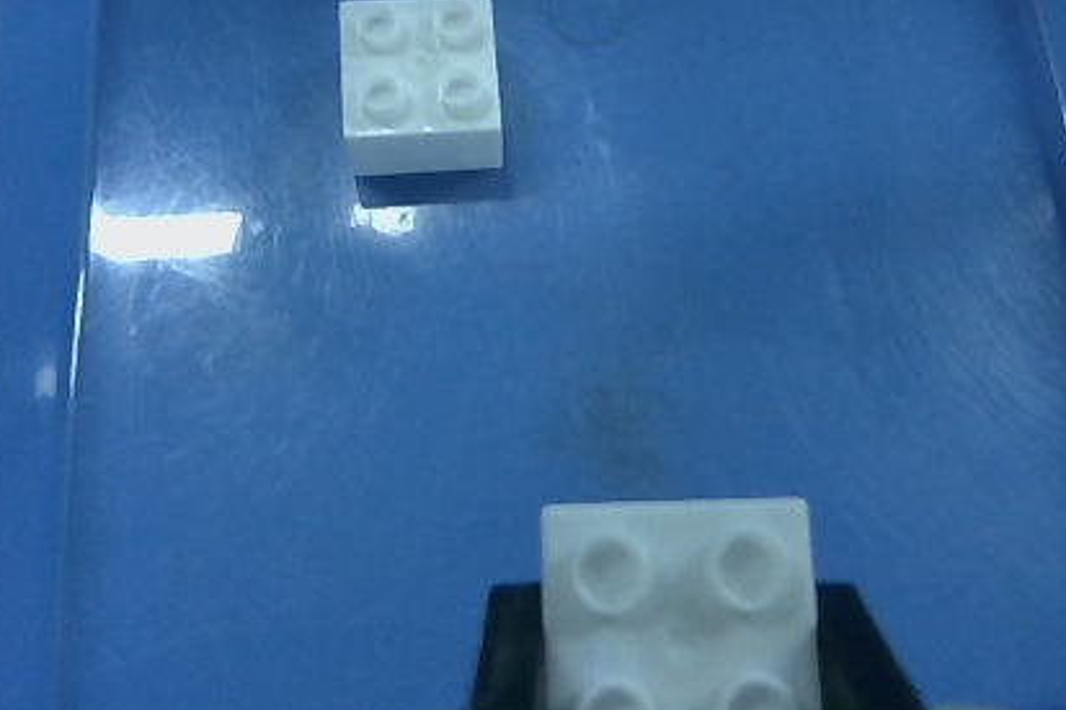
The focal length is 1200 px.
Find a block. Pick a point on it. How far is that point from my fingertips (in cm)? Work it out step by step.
Where the fingertips would meet: pixel (674, 659), depth ≈ 16.0 cm
Block: pixel (674, 602), depth ≈ 13.9 cm
Ahead = object depth - fingertip depth = 13.9 - 16.0 = -2.1 cm
Right of the fingertips ≈ -0.1 cm
Down from the fingertips ≈ -1.4 cm
Straight-line distance = sqrt(ahead^2 + right^2 + down^2) = sqrt((-2.1)^2 + (-0.1)^2 + (-1.4)^2) = 2.5 cm
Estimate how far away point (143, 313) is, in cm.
24.8
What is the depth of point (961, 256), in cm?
26.5
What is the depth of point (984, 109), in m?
0.278
